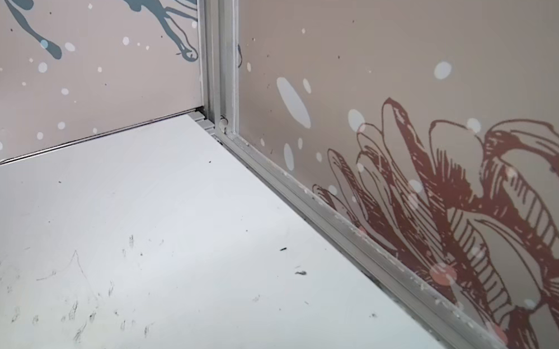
1. From where this photo was taken, how far away is pixel 499,116, in inches? Leave out the unit.
10.3
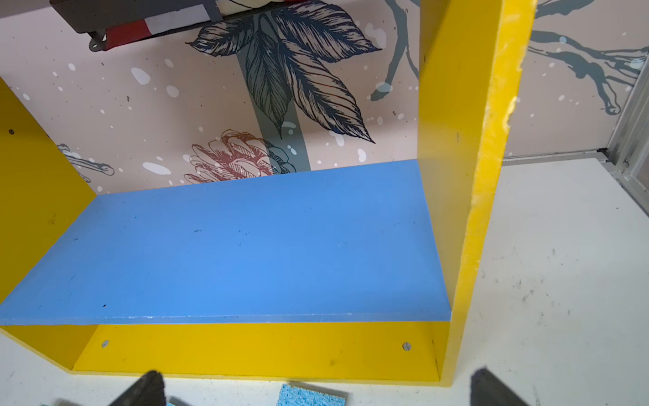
2. From where this photo was taken, how far away is pixel 449,369, in inches? Leave out the unit.
12.1
